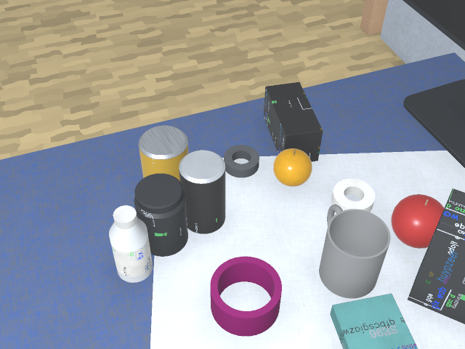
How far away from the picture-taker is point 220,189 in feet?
2.748

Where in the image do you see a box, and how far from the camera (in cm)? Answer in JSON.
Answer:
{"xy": [292, 119], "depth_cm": 97.5}

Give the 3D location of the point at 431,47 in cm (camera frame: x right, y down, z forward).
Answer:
(78.3, -49.9, 230.5)

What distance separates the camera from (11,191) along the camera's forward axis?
954 mm

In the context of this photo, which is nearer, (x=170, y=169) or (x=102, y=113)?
(x=170, y=169)

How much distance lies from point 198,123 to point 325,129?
9.10 inches

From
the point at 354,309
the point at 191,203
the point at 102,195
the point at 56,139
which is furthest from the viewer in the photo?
the point at 56,139

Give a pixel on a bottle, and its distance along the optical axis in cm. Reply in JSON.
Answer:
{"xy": [130, 245], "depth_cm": 77.5}

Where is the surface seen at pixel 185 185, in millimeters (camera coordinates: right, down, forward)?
(-66, 16, 827)

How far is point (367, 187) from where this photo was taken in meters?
0.942

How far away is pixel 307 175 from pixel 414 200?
172 mm

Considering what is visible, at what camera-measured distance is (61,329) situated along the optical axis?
78.4cm

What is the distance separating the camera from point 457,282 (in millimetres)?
748

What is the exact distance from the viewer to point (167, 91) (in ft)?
7.738

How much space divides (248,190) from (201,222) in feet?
0.406

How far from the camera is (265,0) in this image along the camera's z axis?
2.852 metres

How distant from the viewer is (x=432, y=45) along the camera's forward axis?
7.524 ft

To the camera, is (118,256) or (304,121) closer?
(118,256)

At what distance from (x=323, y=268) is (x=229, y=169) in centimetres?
24.8
